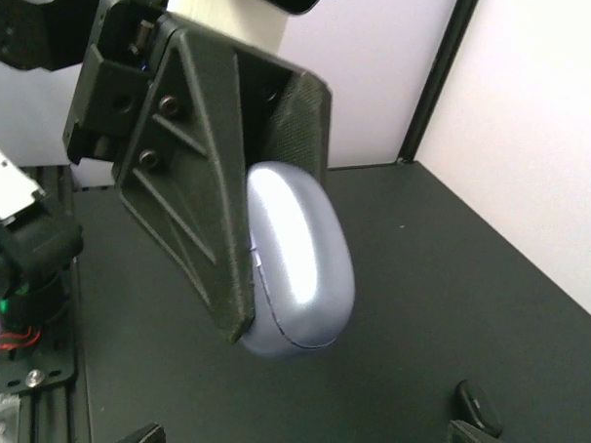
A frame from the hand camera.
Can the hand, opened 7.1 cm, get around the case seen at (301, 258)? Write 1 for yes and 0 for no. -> 1
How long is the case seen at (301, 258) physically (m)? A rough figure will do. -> 0.06 m
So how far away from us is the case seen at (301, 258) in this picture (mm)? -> 119 mm
